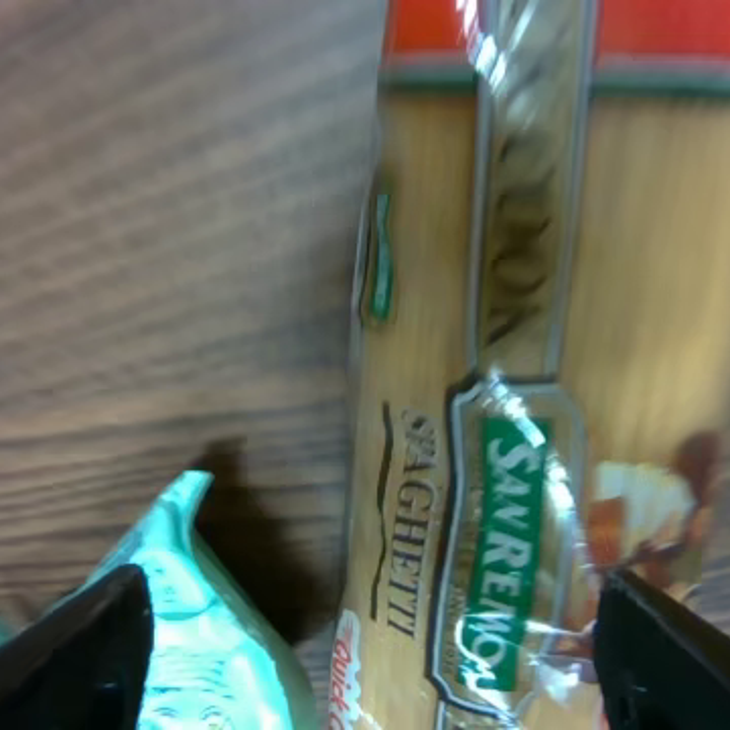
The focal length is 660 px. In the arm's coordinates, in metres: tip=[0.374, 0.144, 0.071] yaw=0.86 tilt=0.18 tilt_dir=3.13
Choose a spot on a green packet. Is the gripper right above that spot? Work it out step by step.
Green packet: pixel (226, 682)
Where the gripper would land: (396, 468)
Error right in the image ~ -0.042 m
Error up in the image ~ -0.063 m
Image right, in the arm's axes = (cos(yaw), sin(yaw)) = (cos(0.86), sin(0.86)) = (0.652, 0.758)
Image up, in the arm's axes = (-sin(yaw), cos(yaw)) = (-0.758, 0.652)
Move = error right * image right + error up * image up = -0.042 * (0.652, 0.758) + (-0.063) * (-0.758, 0.652) = (0.020, -0.073) m
Goal = tip + move = (0.374, 0.144) + (0.020, -0.073) = (0.394, 0.071) m
Distance to move = sqrt(0.020**2 + (-0.073)**2) = 0.076 m
Lined up (within 0.02 m)? 0.076 >= 0.02, so no
